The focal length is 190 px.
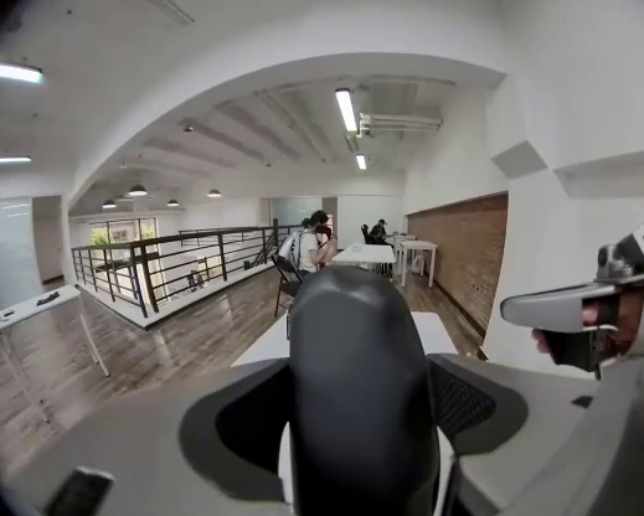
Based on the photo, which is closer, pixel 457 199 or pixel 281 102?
pixel 457 199

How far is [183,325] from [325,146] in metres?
4.34

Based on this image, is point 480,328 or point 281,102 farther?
point 281,102

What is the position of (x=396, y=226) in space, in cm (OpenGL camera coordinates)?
(191.5, 84.3, -458.4)

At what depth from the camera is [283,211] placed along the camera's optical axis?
4.69 m

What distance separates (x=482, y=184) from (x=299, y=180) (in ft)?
13.90

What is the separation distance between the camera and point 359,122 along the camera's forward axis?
8.092 feet

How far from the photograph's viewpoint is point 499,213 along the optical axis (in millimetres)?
1175

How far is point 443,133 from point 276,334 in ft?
9.85

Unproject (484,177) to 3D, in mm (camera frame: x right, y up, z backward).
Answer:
(1407, 743, -1231)

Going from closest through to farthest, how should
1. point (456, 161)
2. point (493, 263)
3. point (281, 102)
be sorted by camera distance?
1. point (493, 263)
2. point (456, 161)
3. point (281, 102)

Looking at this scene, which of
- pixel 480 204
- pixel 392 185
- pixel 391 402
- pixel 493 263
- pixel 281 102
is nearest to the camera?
pixel 391 402

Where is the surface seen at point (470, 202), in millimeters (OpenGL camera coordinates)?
(1612, 639, -1647)

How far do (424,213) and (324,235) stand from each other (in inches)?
98.87

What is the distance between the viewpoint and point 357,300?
3.00 inches

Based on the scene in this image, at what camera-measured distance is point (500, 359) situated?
0.83 metres

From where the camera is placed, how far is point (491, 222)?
4.241 feet

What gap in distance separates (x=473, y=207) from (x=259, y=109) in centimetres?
338.1

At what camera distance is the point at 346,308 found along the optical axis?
0.249ft

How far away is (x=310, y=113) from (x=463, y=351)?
3899 millimetres

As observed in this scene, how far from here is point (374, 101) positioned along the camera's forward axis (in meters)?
2.15

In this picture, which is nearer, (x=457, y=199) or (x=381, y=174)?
(x=457, y=199)

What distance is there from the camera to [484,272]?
140.3 centimetres
